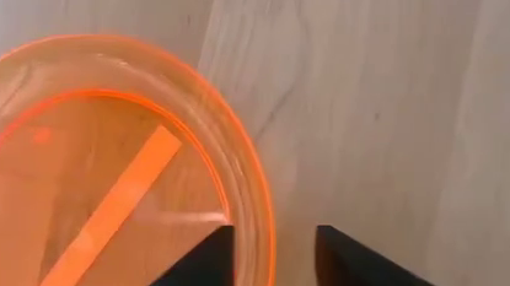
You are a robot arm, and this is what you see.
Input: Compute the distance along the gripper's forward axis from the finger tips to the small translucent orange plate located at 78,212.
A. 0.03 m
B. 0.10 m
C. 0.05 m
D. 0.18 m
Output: C. 0.05 m
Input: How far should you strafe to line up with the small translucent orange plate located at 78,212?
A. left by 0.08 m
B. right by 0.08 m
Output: A. left by 0.08 m
